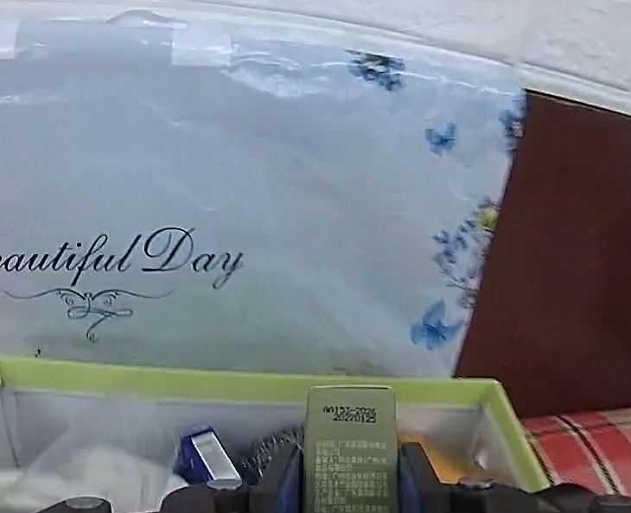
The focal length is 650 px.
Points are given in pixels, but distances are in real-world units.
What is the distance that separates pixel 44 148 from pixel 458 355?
0.294 metres

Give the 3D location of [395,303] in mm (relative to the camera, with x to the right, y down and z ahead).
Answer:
(49, 29, 395)

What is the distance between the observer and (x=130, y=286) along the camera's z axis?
0.344 m

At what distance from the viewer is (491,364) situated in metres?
0.441

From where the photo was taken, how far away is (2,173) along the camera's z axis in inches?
11.73

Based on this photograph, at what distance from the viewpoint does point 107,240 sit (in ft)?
1.077

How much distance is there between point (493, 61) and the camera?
0.360 metres

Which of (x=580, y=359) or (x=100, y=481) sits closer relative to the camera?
(x=100, y=481)

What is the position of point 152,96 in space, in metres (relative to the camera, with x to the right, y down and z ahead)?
(-0.080, -0.079, 0.304)

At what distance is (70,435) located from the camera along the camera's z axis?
12.21 inches

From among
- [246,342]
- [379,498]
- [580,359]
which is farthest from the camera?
[580,359]

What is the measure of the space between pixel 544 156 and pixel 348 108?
0.429 feet

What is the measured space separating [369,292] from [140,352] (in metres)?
0.141

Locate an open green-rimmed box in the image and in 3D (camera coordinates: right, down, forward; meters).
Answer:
(231, 380), at (-0.043, 0.062, 0.321)

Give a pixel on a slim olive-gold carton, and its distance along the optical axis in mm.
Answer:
(349, 477), 133 mm

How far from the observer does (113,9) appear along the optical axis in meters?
0.296

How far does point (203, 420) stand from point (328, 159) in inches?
5.99

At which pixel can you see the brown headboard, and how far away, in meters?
(602, 253), 0.420 meters

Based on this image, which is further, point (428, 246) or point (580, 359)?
point (580, 359)

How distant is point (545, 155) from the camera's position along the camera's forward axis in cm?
37.4
